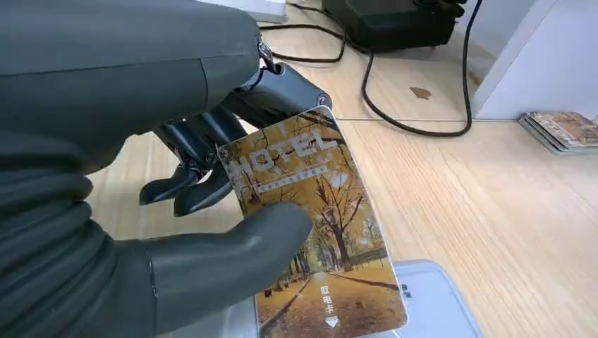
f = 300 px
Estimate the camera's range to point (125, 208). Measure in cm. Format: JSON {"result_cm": 19.2}
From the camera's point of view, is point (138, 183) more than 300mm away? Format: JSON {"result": false}
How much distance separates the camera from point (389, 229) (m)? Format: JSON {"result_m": 0.206}
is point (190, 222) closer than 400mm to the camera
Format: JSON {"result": true}
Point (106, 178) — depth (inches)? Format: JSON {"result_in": 8.1}
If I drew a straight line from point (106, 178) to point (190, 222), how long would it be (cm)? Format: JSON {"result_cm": 6.9}
